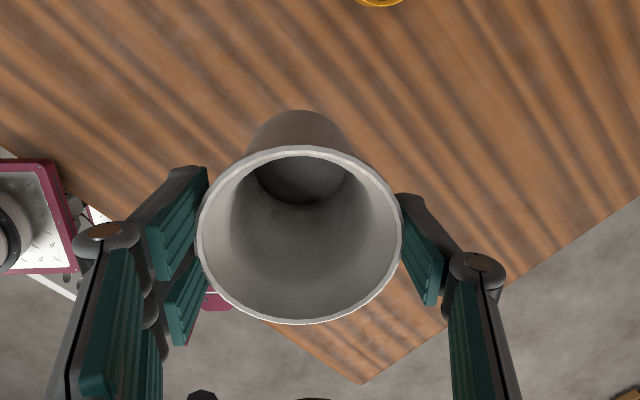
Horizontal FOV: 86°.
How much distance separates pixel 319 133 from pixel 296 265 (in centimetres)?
6.3

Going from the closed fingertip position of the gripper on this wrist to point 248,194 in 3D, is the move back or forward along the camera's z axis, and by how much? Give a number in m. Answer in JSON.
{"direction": "forward", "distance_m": 0.052}

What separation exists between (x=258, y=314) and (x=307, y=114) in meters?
0.10

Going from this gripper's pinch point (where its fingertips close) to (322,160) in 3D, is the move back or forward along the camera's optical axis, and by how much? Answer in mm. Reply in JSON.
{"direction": "forward", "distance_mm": 74}

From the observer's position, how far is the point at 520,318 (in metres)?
1.98

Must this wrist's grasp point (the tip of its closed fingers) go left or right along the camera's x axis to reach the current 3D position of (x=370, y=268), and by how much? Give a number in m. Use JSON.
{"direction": "right", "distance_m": 0.027}

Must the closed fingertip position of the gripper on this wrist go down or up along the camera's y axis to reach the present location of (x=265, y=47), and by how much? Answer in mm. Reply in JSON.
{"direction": "up", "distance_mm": 243}

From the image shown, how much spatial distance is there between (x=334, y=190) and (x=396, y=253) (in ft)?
0.30

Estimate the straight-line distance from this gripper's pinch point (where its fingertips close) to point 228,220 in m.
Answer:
0.03

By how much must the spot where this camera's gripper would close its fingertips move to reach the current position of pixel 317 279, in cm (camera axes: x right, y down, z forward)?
(0.6, 2.3, 2.1)

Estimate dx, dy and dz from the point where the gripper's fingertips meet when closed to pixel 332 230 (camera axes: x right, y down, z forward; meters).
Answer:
(0.013, 0.004, 0.050)

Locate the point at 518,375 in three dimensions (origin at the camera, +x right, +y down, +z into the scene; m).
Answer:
(1.263, 1.117, 2.191)

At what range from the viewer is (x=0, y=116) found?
540 mm

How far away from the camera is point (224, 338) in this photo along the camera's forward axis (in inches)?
75.12

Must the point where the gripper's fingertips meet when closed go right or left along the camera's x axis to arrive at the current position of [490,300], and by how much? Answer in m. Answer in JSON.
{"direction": "right", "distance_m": 0.051}

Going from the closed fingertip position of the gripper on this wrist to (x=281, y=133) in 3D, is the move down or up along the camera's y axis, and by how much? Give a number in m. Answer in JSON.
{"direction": "up", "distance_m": 0.041}

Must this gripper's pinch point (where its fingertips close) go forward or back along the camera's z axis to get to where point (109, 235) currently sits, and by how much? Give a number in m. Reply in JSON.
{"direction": "back", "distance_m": 0.048}

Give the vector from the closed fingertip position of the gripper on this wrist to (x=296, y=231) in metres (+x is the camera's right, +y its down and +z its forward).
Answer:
(-0.006, 0.005, 0.058)

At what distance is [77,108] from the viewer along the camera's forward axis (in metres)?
0.54

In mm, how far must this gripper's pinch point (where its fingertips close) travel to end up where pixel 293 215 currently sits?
74
